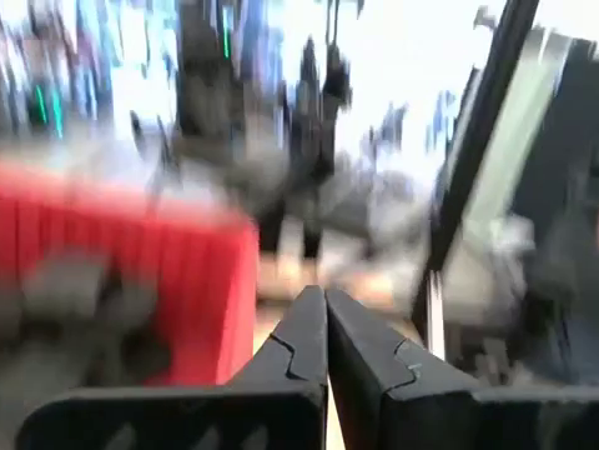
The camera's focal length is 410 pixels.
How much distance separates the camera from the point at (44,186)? 1.7 ft
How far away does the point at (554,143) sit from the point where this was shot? 10.1 ft
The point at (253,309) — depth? 1.3 ft
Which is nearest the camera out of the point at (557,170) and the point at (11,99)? The point at (557,170)
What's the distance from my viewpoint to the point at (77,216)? 1.7 ft
